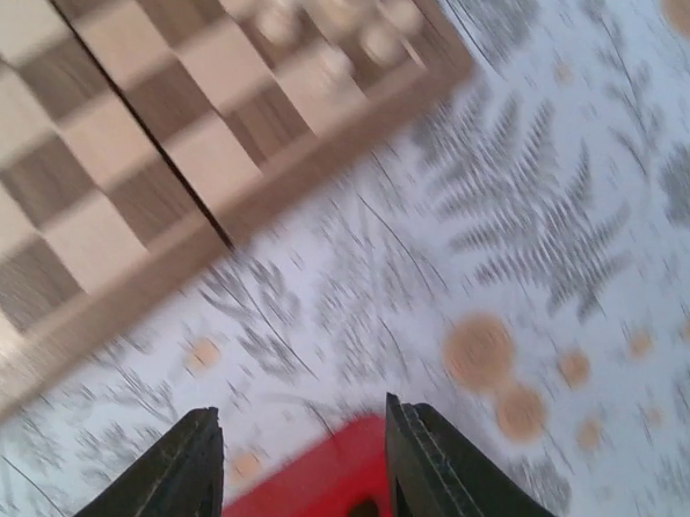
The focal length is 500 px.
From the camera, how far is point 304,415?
241 millimetres

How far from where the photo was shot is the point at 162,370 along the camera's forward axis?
0.740 feet

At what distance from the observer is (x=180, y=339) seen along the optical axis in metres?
0.228

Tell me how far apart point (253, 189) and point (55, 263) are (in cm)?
8.7

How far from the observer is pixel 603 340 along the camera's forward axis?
0.283 metres

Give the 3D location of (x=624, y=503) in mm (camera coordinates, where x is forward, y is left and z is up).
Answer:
(284, -152, -134)

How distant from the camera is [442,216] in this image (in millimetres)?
261

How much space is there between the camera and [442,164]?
0.860ft

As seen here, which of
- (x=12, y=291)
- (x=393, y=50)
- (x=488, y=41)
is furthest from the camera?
(x=488, y=41)

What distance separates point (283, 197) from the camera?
8.57 inches

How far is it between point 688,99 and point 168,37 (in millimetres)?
288

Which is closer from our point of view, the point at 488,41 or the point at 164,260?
the point at 164,260

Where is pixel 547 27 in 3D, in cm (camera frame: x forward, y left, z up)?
(27.9, -11.0, 12.6)

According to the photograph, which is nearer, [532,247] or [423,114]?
[423,114]

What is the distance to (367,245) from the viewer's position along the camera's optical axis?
25.1cm

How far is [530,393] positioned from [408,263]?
0.097 meters

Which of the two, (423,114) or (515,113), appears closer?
(423,114)

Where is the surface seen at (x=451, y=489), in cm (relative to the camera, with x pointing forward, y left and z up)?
(6.5, -1.4, -3.0)

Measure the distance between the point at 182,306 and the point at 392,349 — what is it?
0.105m

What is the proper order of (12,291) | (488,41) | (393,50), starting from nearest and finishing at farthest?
(12,291)
(393,50)
(488,41)

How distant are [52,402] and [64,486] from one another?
0.038m

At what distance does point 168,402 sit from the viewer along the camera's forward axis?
0.226m

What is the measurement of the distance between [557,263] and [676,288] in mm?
77
